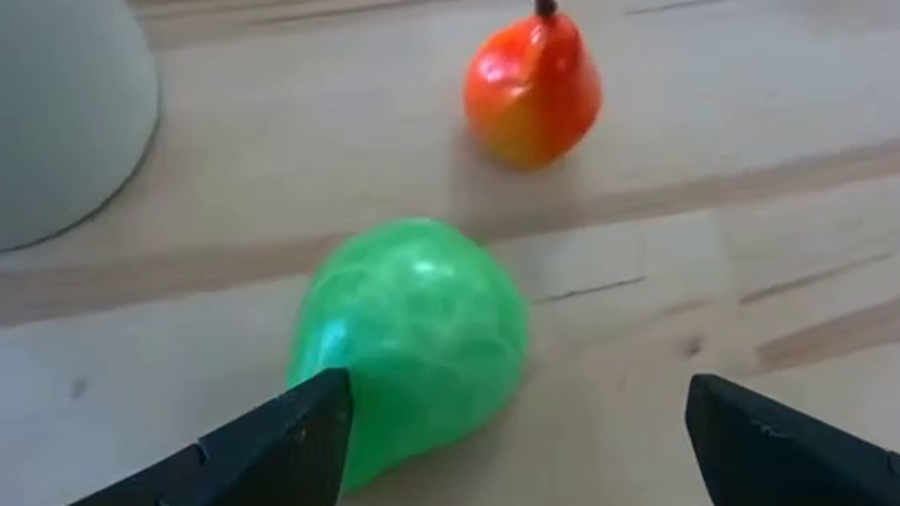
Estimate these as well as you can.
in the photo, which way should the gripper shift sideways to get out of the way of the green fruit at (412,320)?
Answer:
Right.
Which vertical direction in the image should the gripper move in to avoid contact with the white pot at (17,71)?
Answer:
Down.
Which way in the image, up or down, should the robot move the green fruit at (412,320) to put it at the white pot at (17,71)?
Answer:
Up.
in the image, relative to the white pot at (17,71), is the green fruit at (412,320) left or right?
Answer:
Right.
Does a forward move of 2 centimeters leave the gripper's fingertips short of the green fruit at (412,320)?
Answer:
No.
